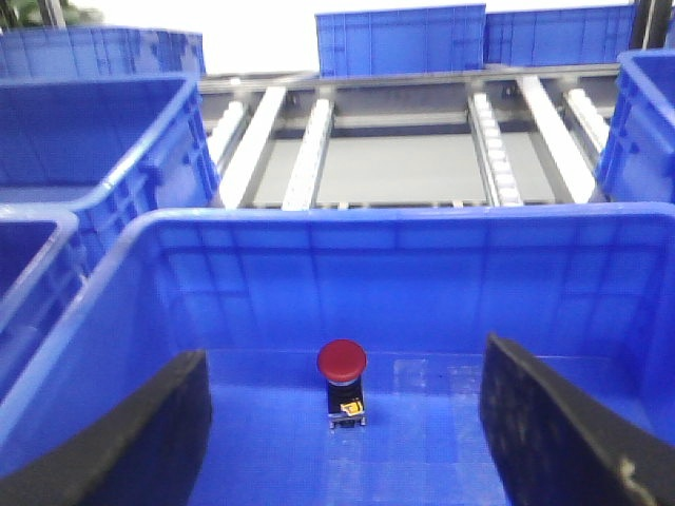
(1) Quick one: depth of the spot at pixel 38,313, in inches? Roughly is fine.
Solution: Depth: 15in.
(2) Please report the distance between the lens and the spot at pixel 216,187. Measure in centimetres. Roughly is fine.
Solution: It's about 72cm away.
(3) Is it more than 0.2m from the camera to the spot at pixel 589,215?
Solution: Yes
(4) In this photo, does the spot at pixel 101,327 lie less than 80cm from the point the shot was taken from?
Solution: Yes
